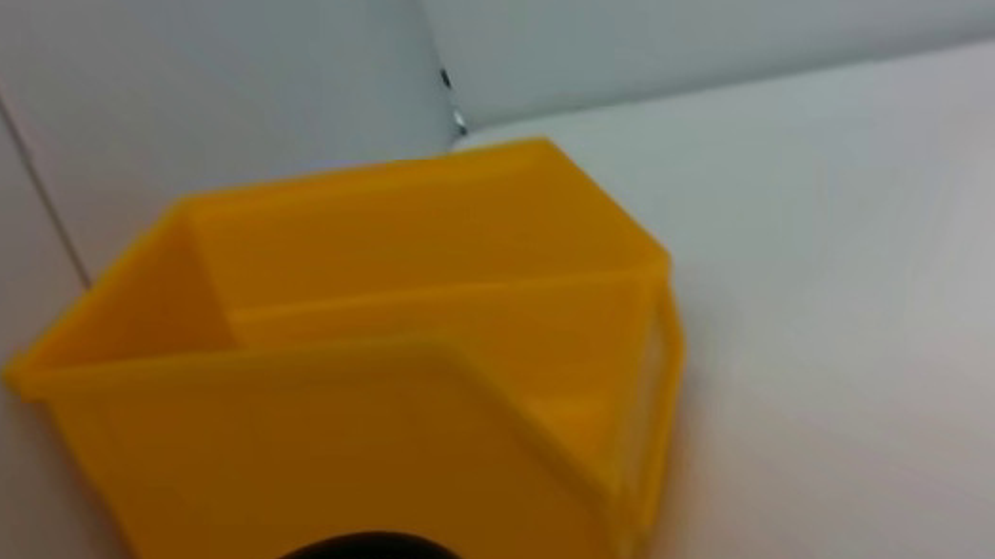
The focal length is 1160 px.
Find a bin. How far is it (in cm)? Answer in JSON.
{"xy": [351, 417], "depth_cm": 37.7}
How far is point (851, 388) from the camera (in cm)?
45.2
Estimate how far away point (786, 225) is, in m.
0.58
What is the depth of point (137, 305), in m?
0.49
